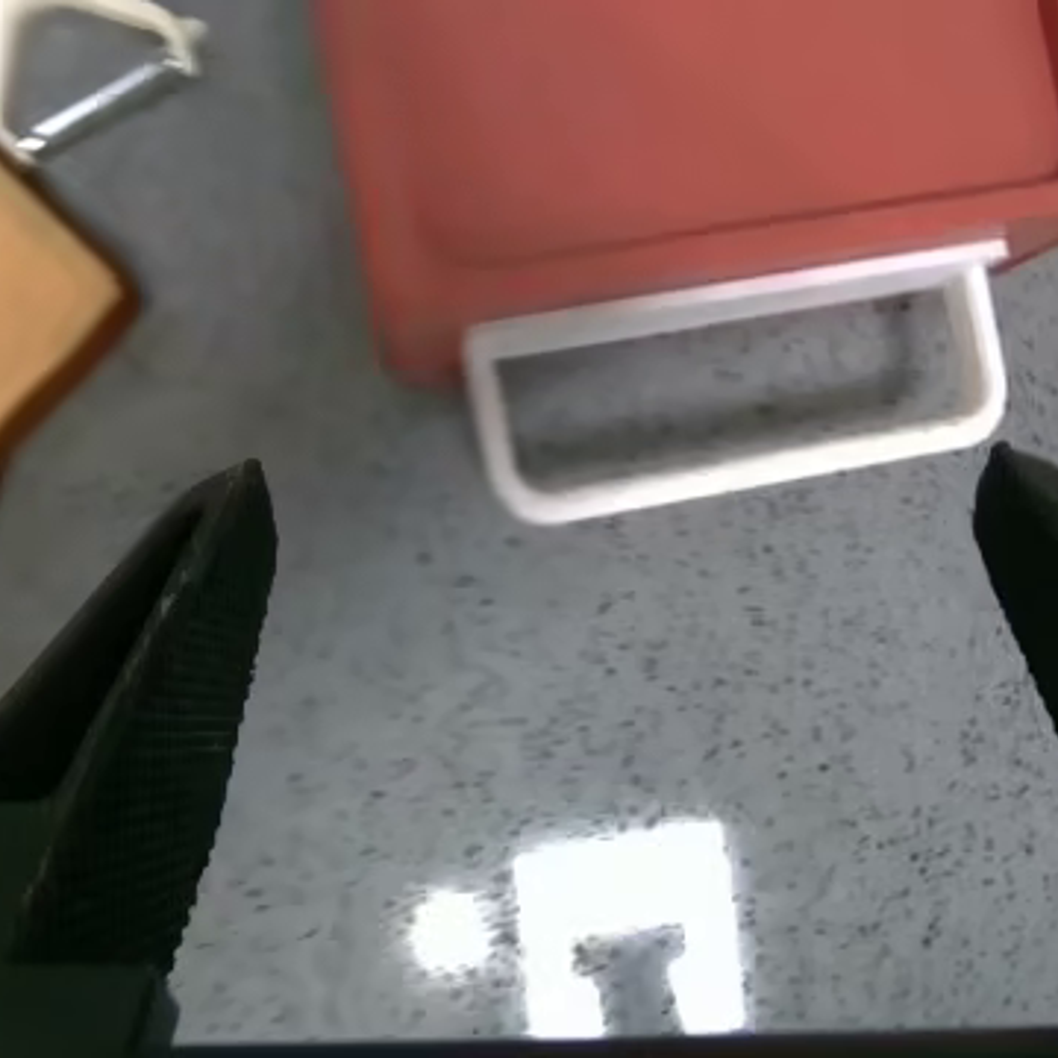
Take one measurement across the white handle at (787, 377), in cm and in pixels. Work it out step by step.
Actual size ≈ 14.8 cm
Opposite edges: (478, 431), (997, 342)
Size in the image = sqrt((997 - 478)^2 + (431 - 342)^2) = 527 px
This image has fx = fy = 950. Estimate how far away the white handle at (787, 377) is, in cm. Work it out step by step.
Distance from the camera = focal length * actual size / size in the image = 950 * 14.8 / 527 = 26.7 cm
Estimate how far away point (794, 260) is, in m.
0.233
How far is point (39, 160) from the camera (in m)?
0.285
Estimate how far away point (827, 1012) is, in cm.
30.0
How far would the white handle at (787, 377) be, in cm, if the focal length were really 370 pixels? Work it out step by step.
Distance from the camera = focal length * actual size / size in the image = 370 * 14.8 / 527 = 10.4 cm
